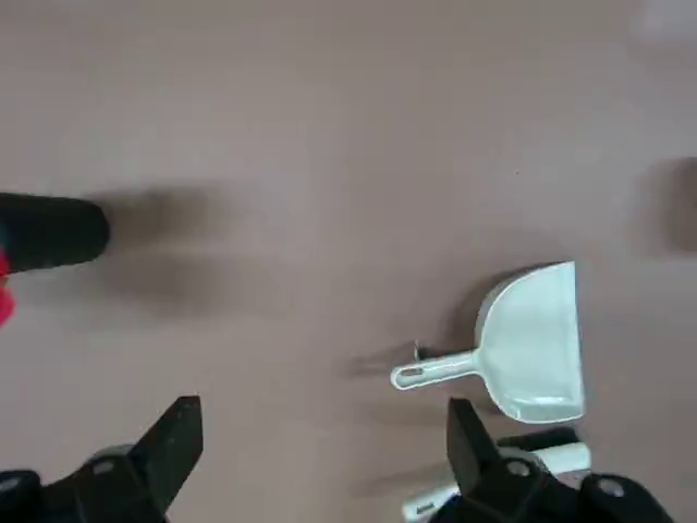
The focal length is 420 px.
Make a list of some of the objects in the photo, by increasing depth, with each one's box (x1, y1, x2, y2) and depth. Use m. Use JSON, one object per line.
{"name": "black cylindrical object", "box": [0, 193, 110, 272], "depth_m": 0.465}
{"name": "white dustpan", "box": [391, 263, 585, 424], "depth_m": 0.632}

